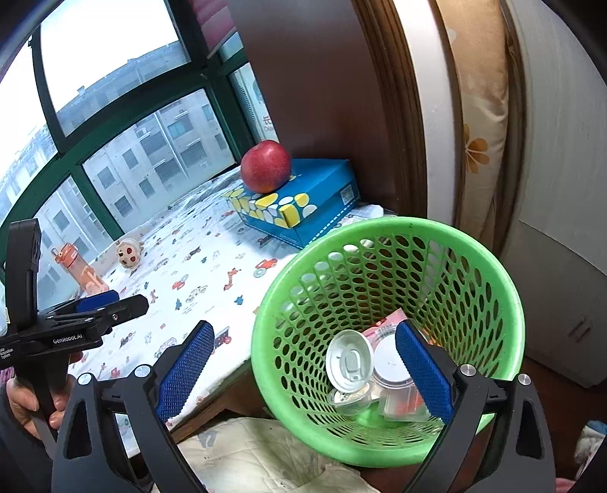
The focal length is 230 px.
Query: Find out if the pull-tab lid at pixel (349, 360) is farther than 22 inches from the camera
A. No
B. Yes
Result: A.
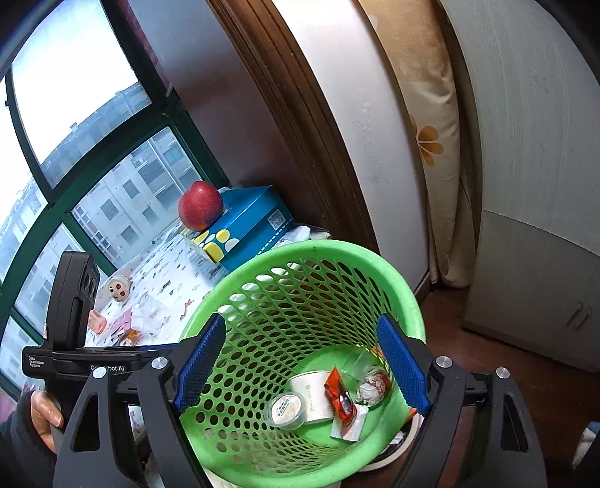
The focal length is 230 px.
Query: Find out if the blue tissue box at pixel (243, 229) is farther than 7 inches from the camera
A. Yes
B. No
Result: A.
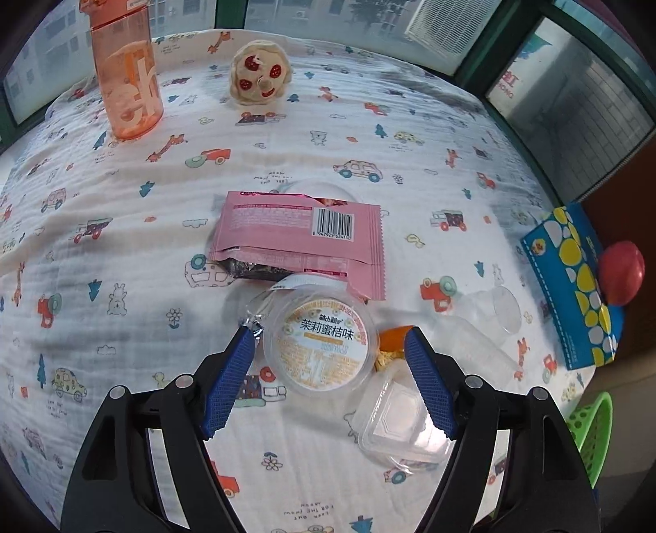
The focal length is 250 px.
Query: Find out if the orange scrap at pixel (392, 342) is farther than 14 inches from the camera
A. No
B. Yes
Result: A.
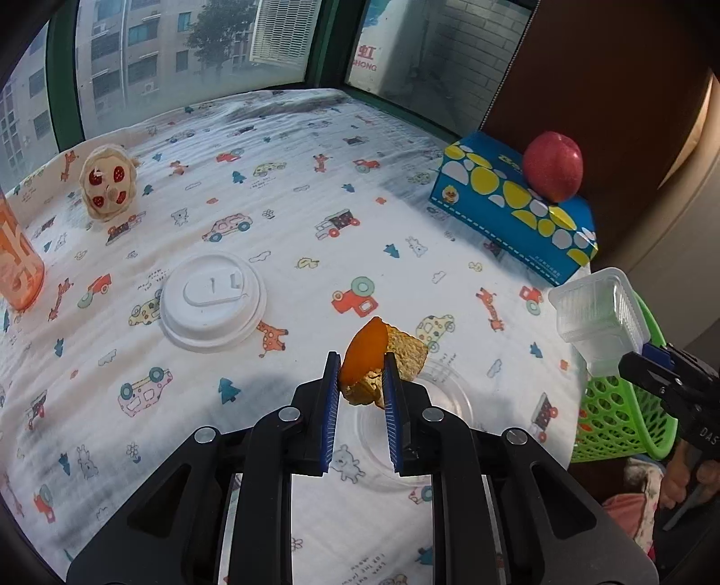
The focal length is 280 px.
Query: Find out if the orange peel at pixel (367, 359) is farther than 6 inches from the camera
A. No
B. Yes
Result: A.
